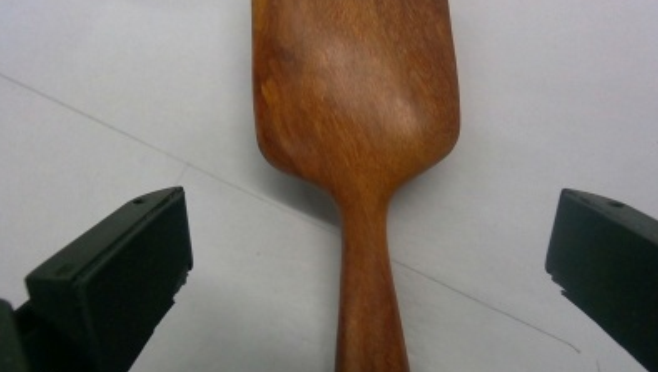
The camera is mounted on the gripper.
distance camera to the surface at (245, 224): 16.6 centimeters
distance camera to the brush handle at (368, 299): 11.8 centimeters
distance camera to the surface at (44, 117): 18.8 centimeters
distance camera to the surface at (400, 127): 13.4 centimeters
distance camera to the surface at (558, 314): 14.8 centimeters
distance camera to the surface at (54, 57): 19.9 centimeters
